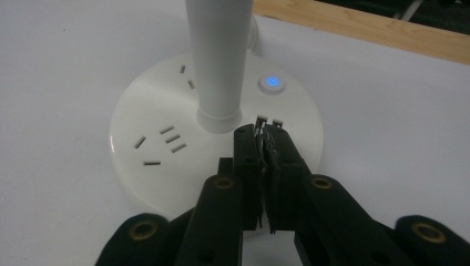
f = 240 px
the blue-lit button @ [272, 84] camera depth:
14.5 cm.
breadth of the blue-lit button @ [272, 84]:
1.6 cm.
